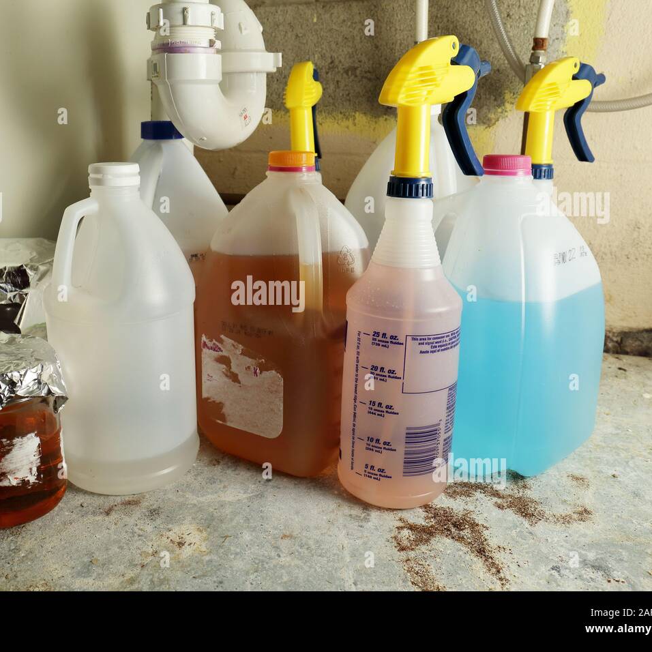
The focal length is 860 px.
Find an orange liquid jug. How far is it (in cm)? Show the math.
Position in the image: (277, 319)
Endpoints: (264, 463), (293, 152)
Span in the image = √((293 − 264)² + (463 − 152)²) = 312 px
True span ≈ 24.5 cm
Depth = focal length × true span / span in the image = 860 × 24.5 / 312 = 67.5 cm
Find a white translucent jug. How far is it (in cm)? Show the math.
Position in the image: (122, 339)
Endpoints: (108, 163), (135, 490)
Span in the image = √((135 − 108)² + (490 − 163)²) = 328 px
True span ≈ 24.9 cm
Depth = focal length × true span / span in the image = 860 × 24.9 / 328 = 65.3 cm
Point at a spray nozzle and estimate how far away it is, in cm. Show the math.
Position in the image: (418, 99)
Endpoints: (400, 194), (439, 36)
Span in the image = √((439 − 400)² + (194 − 36)²) = 163 px
True span ≈ 11.2 cm
Depth = focal length × true span / span in the image = 860 × 11.2 / 163 = 59.1 cm
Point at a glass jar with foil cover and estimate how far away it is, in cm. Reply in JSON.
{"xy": [3, 425], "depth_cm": 60.4}
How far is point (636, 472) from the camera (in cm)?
69.8
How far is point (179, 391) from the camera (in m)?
0.681
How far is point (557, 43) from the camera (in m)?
0.861
